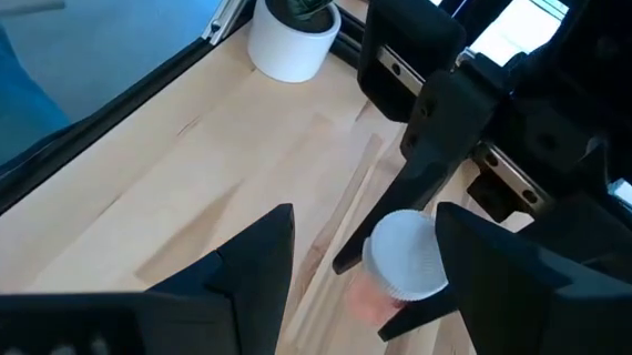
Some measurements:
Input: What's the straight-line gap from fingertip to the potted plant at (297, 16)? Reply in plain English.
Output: Straight-line range from the fingertips to the potted plant at (297, 16): 334 mm.
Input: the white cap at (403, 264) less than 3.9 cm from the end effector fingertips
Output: yes
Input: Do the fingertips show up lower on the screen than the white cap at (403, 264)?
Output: No.
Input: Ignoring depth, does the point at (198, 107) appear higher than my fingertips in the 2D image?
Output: Yes.
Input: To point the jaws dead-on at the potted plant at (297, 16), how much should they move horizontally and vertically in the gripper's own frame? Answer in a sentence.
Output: Aligning the claw with the potted plant at (297, 16) in the gripper's own frame takes 55 mm left and 61 mm up.
